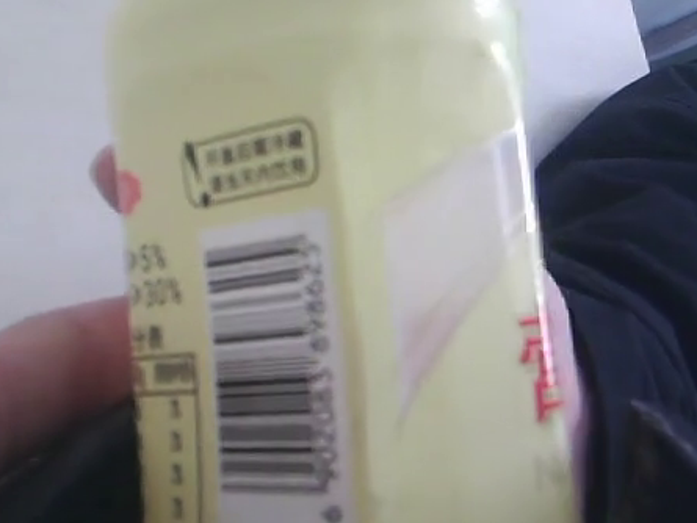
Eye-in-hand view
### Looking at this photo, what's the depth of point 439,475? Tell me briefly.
0.086 meters from the camera.

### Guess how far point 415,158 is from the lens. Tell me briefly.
It's about 0.085 meters away.

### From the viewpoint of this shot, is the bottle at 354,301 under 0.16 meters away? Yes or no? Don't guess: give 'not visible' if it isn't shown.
yes

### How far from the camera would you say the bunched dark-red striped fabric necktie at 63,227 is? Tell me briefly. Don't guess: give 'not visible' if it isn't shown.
not visible

